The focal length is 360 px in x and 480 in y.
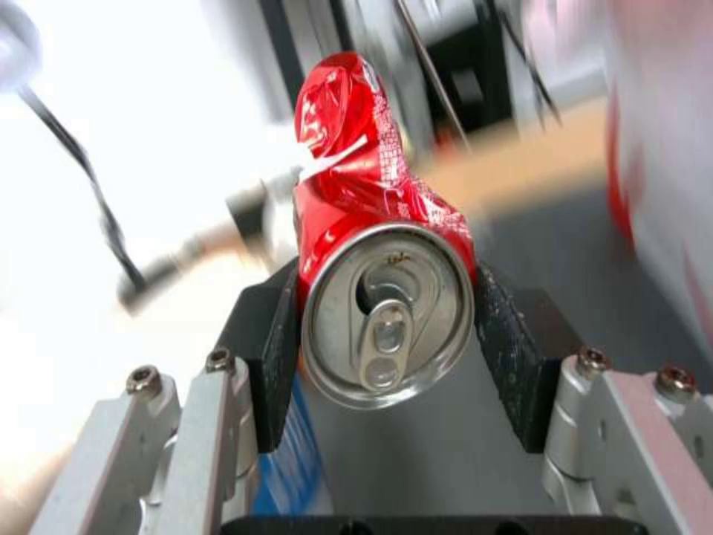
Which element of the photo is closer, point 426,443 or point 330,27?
point 426,443

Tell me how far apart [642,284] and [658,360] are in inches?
2.77

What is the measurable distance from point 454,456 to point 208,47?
747 mm

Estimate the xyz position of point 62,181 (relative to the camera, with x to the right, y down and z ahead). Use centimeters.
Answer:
(-78.1, -16.9, 94.2)

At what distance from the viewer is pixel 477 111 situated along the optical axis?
2.41 meters

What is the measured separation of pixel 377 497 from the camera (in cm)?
23.7

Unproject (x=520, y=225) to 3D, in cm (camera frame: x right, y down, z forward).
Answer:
(19.3, -3.7, 42.6)

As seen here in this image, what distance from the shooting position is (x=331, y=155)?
135 mm

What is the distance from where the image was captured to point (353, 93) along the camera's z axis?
13.9 cm

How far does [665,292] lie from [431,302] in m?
0.24

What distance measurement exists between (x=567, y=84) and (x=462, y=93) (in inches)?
25.43

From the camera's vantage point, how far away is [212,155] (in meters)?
0.76

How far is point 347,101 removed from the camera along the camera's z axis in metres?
0.14

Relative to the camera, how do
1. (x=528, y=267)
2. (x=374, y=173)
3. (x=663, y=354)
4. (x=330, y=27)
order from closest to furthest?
(x=374, y=173) → (x=663, y=354) → (x=528, y=267) → (x=330, y=27)

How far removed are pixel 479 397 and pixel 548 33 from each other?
2.48m

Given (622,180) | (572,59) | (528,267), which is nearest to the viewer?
(622,180)

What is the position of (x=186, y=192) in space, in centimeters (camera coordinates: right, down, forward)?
(-39.6, -12.8, 82.8)

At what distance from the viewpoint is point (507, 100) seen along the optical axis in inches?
86.08

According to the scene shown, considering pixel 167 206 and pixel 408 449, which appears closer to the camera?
pixel 408 449

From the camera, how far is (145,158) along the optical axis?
856 millimetres

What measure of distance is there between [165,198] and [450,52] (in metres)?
2.05

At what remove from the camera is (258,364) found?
86mm

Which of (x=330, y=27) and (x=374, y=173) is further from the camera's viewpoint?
(x=330, y=27)
